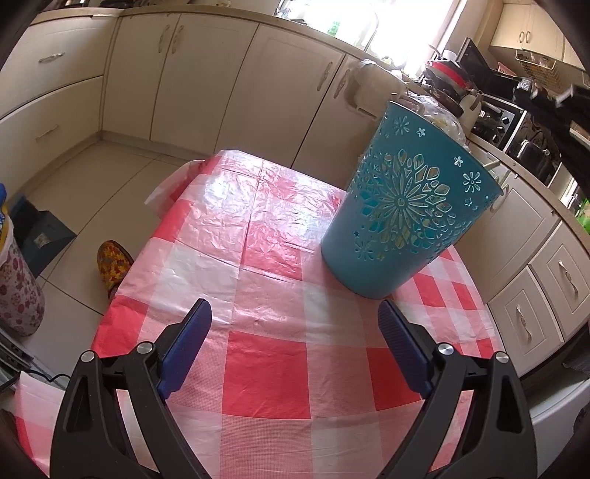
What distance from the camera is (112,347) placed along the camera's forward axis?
0.088 m

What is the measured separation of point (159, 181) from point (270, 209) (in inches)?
32.94

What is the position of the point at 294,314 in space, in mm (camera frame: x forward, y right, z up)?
(164, 0, -56)

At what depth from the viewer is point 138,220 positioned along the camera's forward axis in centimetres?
65.6

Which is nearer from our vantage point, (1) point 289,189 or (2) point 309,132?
(1) point 289,189

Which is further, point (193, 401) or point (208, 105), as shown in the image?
point (208, 105)

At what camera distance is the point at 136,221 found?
2.130 feet

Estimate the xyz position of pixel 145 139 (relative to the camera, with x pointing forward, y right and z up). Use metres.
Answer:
(0.899, -0.754, 0.510)

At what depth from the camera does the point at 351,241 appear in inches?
7.48

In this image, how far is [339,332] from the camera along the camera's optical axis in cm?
16.8

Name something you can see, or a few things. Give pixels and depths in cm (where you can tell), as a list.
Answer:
- teal cut-out basket (402, 214): 14.8 cm
- floral bin (18, 291)
- red-and-white checked tablecloth (266, 354): 13.2 cm
- patterned slipper (114, 262): 41.8 cm

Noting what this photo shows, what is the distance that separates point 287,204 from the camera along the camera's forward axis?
0.266 meters

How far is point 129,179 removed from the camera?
761 millimetres

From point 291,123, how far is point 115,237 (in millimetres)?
809

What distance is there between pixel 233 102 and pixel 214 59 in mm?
224

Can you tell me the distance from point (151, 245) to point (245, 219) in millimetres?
96

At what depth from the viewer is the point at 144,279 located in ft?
0.422

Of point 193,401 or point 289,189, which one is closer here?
point 193,401
